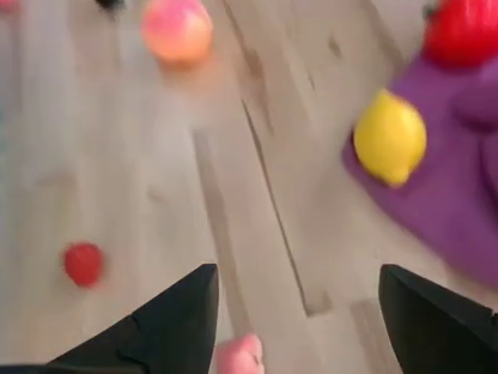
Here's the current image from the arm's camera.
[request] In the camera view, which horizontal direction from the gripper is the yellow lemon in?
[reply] right
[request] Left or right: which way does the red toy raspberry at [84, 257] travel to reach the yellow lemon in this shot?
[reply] right
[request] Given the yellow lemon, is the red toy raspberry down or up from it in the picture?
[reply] down
